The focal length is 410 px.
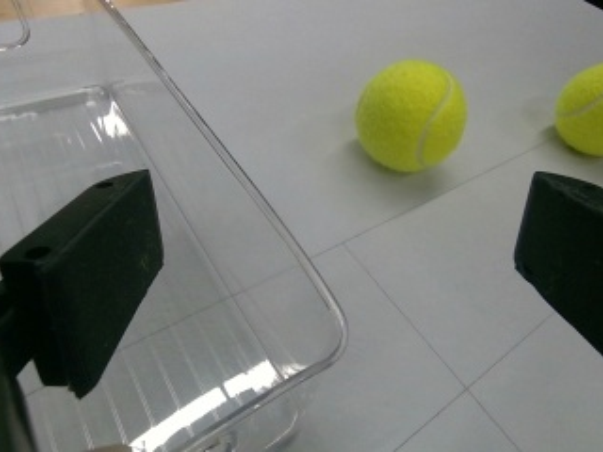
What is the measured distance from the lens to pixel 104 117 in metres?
0.26

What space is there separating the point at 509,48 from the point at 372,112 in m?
0.29

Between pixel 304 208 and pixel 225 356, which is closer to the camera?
pixel 225 356

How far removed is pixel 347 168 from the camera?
0.849 ft

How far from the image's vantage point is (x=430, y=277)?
213mm

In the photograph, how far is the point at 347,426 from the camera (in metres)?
0.16

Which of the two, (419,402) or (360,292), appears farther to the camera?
(360,292)

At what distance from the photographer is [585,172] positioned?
29.7 centimetres

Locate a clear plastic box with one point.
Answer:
(191, 257)

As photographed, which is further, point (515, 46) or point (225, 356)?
point (515, 46)

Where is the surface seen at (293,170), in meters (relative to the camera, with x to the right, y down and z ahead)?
(-0.005, -0.034, 0.250)

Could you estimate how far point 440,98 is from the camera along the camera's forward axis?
0.724ft

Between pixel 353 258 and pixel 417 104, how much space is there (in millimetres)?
90

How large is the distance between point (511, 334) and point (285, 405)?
0.12 metres

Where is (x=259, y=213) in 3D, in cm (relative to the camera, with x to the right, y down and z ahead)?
(-1.3, -0.4, 12.9)

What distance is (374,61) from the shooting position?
35.6 centimetres

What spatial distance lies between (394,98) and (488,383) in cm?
15.0

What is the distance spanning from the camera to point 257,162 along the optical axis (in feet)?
0.82
